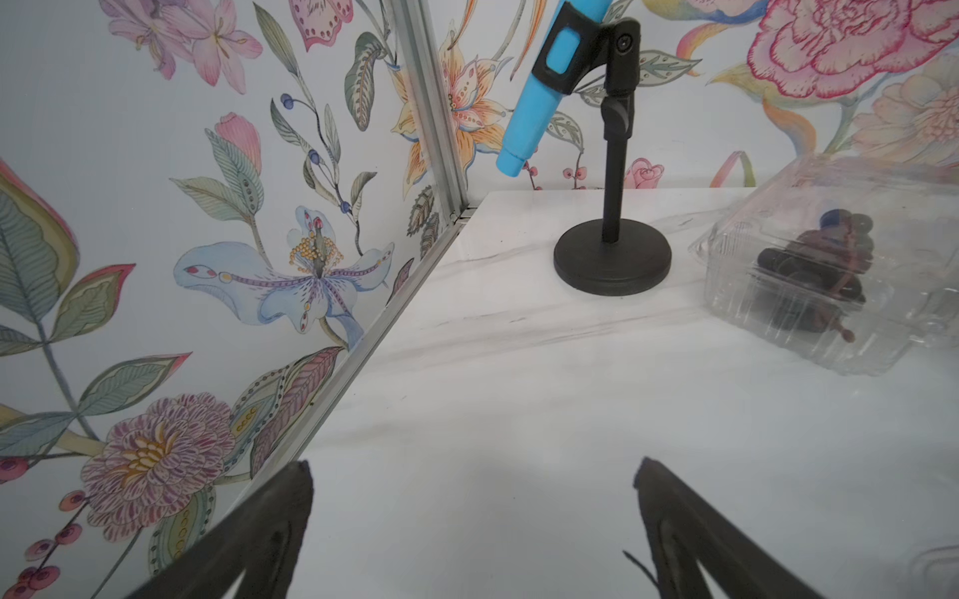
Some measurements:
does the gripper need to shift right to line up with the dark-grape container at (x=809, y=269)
Yep.

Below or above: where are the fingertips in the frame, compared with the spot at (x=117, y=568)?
Above.

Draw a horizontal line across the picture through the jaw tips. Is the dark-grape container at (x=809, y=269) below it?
Nope.

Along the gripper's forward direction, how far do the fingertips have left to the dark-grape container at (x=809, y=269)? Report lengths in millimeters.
134mm.

